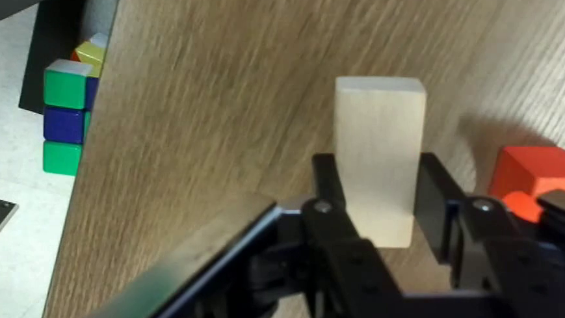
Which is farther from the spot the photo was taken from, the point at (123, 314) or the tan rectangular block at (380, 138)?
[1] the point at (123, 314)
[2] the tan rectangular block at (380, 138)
2
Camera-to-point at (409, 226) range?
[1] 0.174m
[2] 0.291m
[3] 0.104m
1
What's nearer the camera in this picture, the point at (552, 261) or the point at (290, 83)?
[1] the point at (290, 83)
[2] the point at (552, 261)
2
